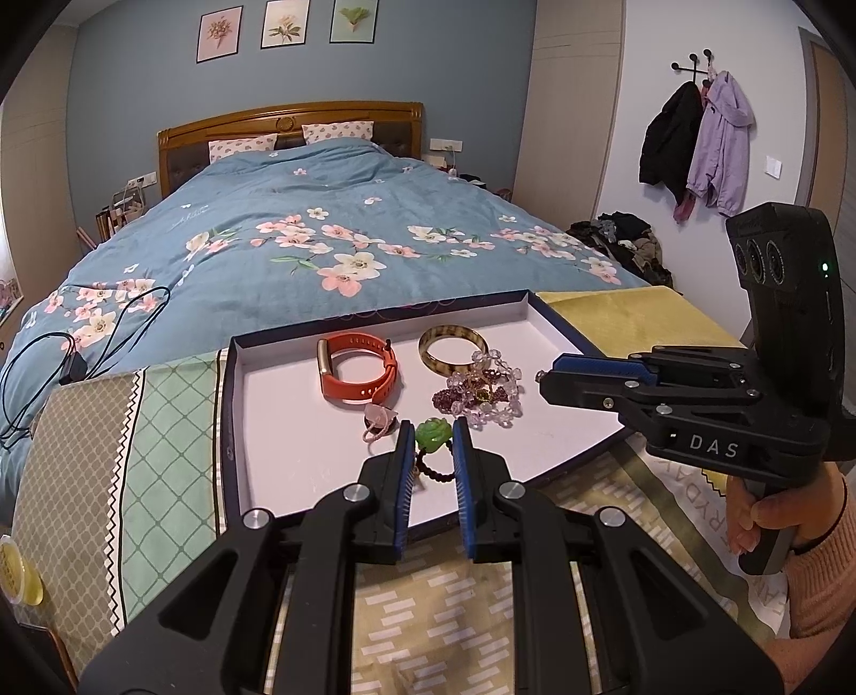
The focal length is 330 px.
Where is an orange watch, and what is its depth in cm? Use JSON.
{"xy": [375, 392], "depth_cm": 22.5}
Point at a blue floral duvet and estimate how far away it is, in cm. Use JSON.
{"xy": [337, 228], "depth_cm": 73.9}
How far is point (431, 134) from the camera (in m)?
2.01
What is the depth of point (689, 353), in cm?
15.3
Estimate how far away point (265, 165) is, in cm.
139.5
